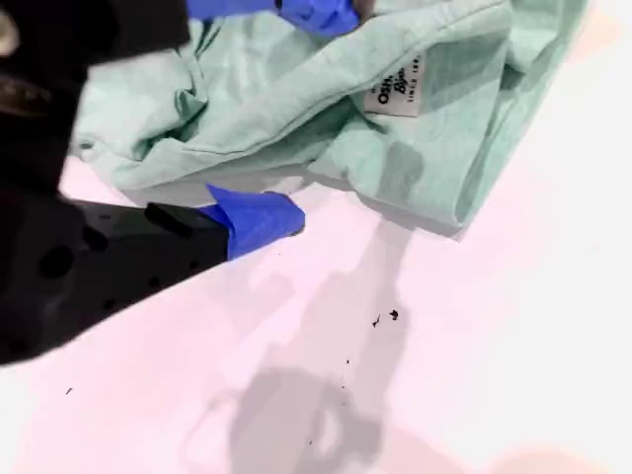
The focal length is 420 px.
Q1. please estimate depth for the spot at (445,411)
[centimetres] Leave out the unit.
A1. 11.2

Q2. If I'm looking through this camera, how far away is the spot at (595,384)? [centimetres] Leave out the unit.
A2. 9.9

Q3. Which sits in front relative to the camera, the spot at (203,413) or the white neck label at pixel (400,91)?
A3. white neck label at pixel (400,91)

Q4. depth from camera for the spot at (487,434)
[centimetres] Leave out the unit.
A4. 10.6

